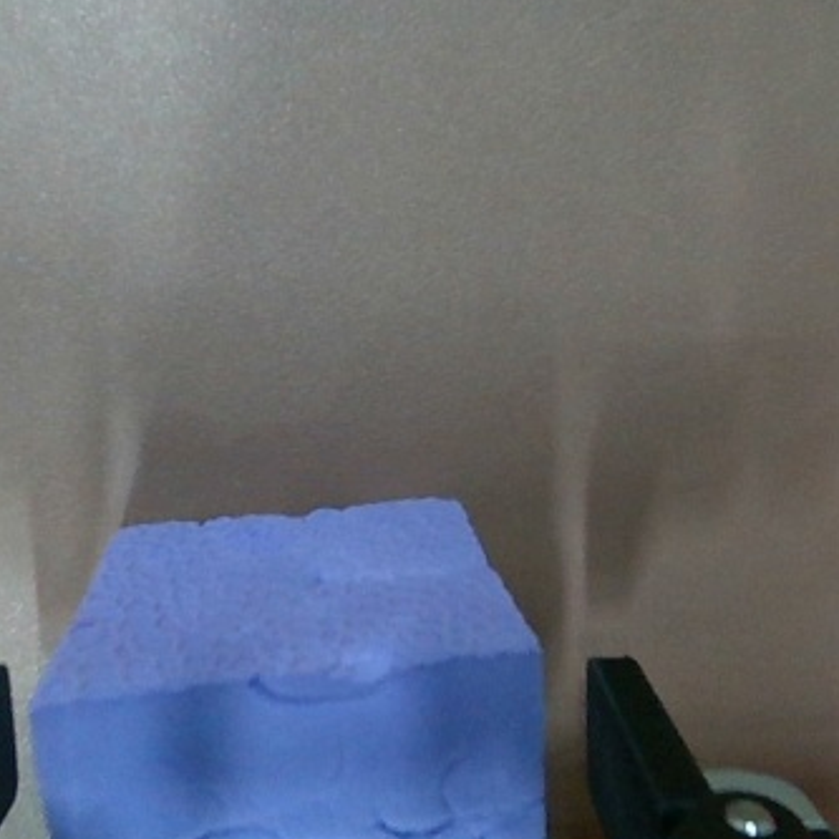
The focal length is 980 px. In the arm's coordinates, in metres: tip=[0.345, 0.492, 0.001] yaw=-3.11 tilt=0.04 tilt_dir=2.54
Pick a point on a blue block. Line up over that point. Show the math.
Blue block: at (291, 709)
Where the gripper would land: (302, 659)
Offset right in the picture ~ 0.000 m
Offset up in the picture ~ 0.026 m (as if seen from straight overhead; perspective puts the point's pixel below the landing spot)
Picture right, in the arm's axes = (cos(yaw), sin(yaw)) = (cos(-3.11), sin(-3.11)) = (-1.000, -0.032)
Picture up, in the arm's axes = (-sin(yaw), cos(yaw)) = (0.032, -1.000)
Move = offset right * picture right + offset up * picture up = 0.000 * (-1.000, -0.032) + 0.026 * (0.032, -1.000) = (0.001, -0.026) m
Target = tip + move = (0.345, 0.492) + (0.001, -0.026) = (0.346, 0.466) m
Distance to move = sqrt(0.001**2 + (-0.026)**2) = 0.026 m
Lined up to begin with (within 0.02 m)? 0.026 >= 0.02, so no
